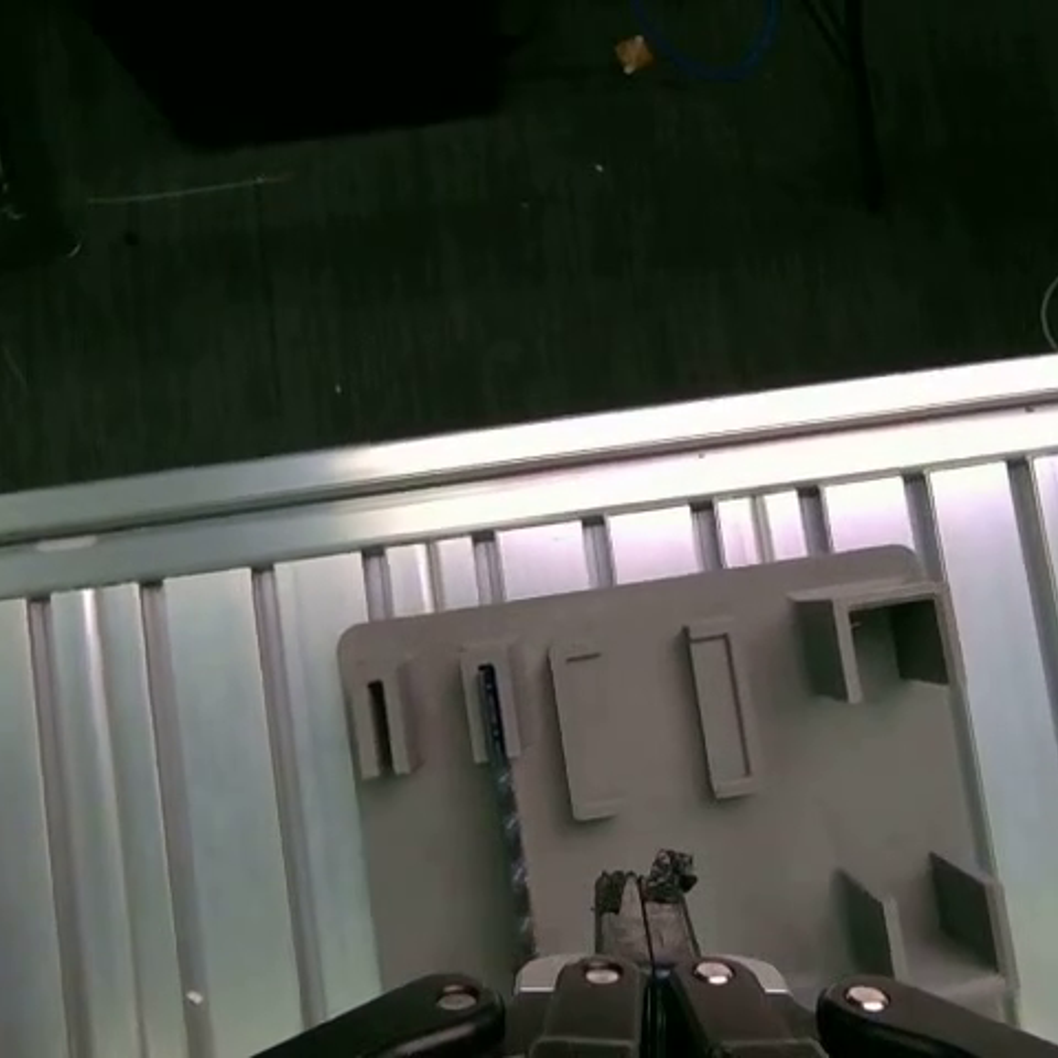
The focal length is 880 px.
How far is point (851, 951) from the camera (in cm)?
29.8
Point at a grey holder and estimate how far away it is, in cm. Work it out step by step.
Pixel: (761, 721)
Opposite edges: (368, 862), (972, 775)
Span in the image = √((972 - 368)² + (862 - 775)²) = 610 px
True span ≈ 21.5 cm
Depth = focal length · true span / span in the image = 880 · 21.5 / 610 = 31.0 cm
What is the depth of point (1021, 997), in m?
0.306
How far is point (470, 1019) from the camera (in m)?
0.100
